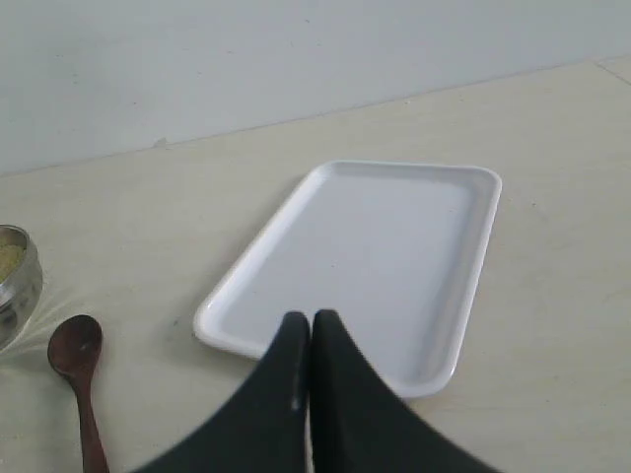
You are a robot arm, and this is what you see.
Query: If I drew a straight line from the point at (459, 184) to the spoon at (80, 374), how long would it be (centimetres)? Just the number.
Result: 36.2
Query: Which sits further from the lens, the tray at (364, 251) or the spoon at (80, 374)?
Result: tray
Query: What is the distance between the camera and the point at (41, 64) (centimetres)? Just the number.
Result: 61.6
Query: Please give distance of the tray at (364, 251) from the point at (312, 396). Give it in centimetres. Just the number.
Result: 32.0
Query: I need the depth offset of the point at (459, 184) relative to the point at (127, 393), please. Give it in centimetres. Just the number.
Result: 12.6
